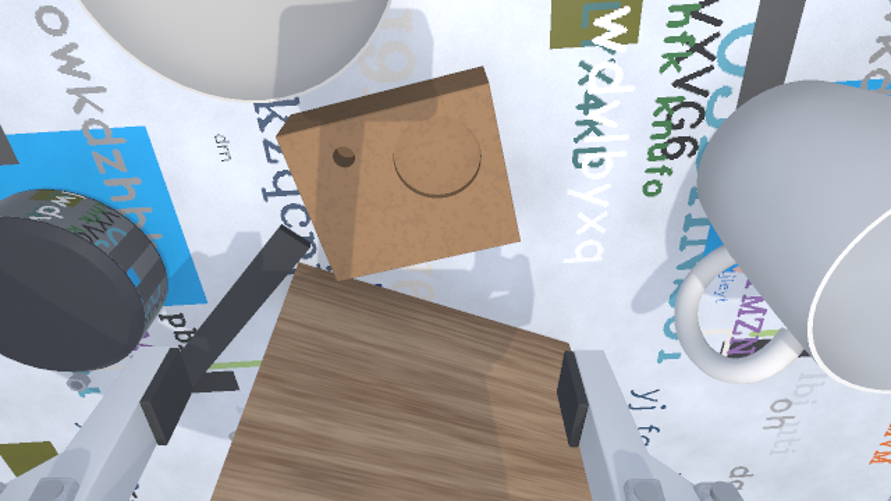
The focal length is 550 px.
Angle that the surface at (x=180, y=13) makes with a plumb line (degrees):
35
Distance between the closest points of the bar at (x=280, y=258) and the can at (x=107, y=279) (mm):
21
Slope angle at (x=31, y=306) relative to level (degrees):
0
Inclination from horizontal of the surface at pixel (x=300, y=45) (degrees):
55
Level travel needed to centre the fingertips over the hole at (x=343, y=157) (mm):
27
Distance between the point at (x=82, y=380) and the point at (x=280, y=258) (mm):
145
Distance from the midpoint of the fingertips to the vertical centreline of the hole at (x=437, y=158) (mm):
26
